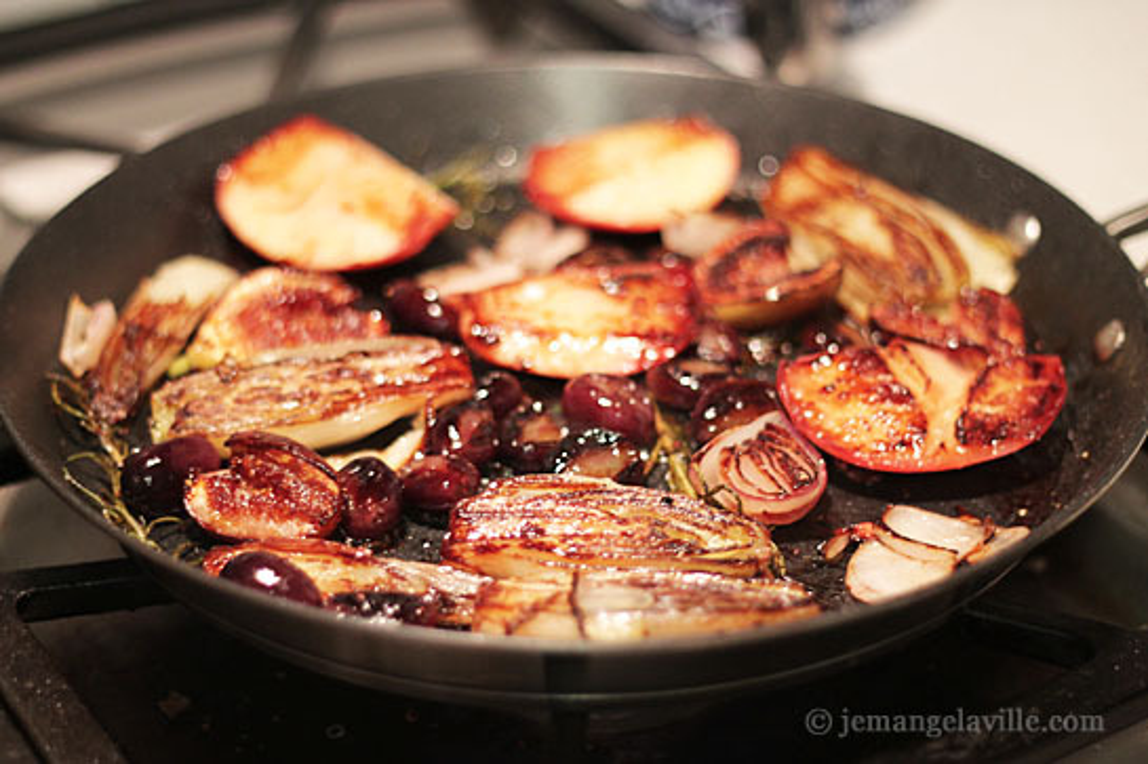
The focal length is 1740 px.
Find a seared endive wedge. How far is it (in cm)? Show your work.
Location: (637, 605)
Edges: (477, 609), (809, 600)
Apparent span = √((809 - 477)² + (609 - 600)²) = 332 px
Real span ≈ 7.4 cm
Distance = focal length · real span / apparent span = 1740 · 7.4 / 332 = 38.8 cm
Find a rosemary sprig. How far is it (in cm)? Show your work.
Location: (106, 468)
Edges: (49, 375), (177, 556)
Apparent span = √((177 - 49)² + (556 - 375)²) = 222 px
Real span ≈ 5.8 cm
Distance = focal length · real span / apparent span = 1740 · 5.8 / 222 = 45.5 cm
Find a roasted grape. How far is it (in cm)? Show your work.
Location: (272, 577)
Edges: (228, 563), (321, 594)
Apparent span = √((321 - 228)² + (594 - 563)²) = 98 px
Real span ≈ 2.2 cm
Distance = focal length · real span / apparent span = 1740 · 2.2 / 98 = 39.1 cm
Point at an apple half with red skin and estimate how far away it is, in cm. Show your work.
Location: (921, 405)
Edges: (782, 405), (1062, 405)
Apparent span = 1062 - 782 = 280 px
Real span ≈ 7.5 cm
Distance = focal length · real span / apparent span = 1740 · 7.5 / 280 = 46.6 cm
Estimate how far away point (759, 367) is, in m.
0.504
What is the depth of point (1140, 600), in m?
0.471
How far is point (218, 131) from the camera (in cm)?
56.7
